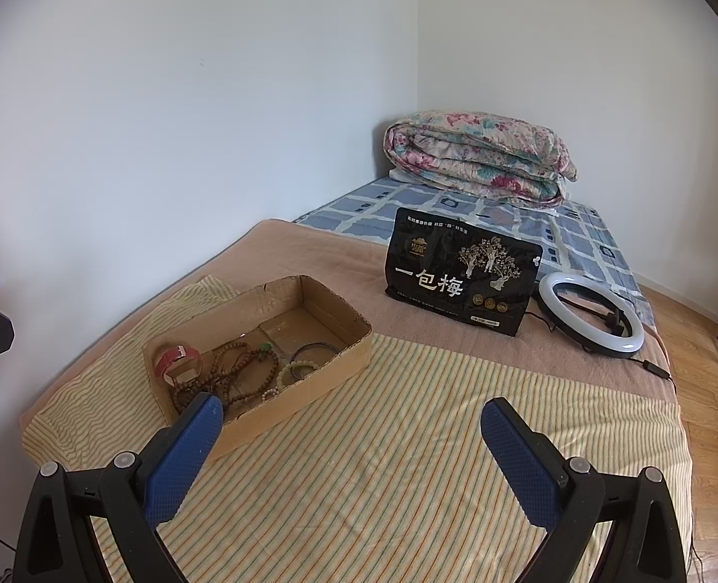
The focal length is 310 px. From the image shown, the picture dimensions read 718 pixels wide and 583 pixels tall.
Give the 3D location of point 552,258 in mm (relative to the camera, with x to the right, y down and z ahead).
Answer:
(511, -93, 712)

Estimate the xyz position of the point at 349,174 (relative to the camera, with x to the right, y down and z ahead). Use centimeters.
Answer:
(-3.1, -41.8, 106.6)

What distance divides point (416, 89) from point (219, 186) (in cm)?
126.4

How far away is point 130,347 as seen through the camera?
0.40 meters

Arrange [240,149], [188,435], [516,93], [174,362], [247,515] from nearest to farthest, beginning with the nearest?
[188,435] < [247,515] < [174,362] < [240,149] < [516,93]

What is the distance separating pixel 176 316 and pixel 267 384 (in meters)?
0.23

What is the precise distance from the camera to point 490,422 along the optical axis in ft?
0.30

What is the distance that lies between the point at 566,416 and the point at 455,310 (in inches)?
9.24

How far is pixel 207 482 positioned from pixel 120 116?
557mm

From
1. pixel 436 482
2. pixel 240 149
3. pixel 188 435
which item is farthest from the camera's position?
pixel 240 149

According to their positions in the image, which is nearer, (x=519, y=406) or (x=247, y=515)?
(x=247, y=515)

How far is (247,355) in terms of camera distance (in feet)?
1.26

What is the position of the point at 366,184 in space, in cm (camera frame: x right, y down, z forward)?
(3.1, -42.3, 119.1)

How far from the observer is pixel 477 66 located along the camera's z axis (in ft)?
3.81

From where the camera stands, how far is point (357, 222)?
2.730 feet

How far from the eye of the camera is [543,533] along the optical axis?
200 millimetres

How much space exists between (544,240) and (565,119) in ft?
2.85

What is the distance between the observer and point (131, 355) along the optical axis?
0.39m

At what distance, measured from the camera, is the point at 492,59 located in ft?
3.62

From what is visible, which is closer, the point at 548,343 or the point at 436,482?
the point at 436,482

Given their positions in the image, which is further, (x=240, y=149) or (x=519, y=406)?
(x=240, y=149)

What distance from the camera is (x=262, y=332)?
0.44 metres

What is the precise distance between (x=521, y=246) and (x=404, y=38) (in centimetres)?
130.1
